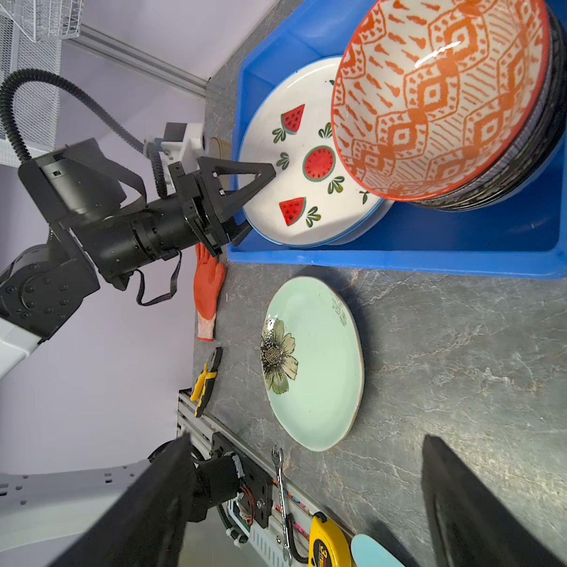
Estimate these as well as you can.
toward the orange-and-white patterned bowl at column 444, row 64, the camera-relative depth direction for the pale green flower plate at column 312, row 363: closer
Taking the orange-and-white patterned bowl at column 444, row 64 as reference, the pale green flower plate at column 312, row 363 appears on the left side in the photo.
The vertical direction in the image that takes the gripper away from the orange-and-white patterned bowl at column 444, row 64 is down.
